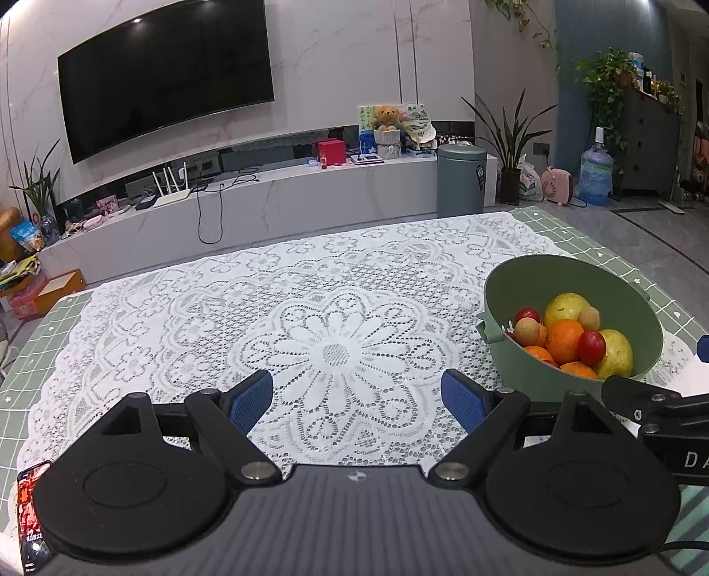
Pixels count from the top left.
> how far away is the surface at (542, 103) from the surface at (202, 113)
7.0 ft.
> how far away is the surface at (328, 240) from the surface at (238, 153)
4.5 ft.
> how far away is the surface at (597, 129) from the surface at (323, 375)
8.3 ft.
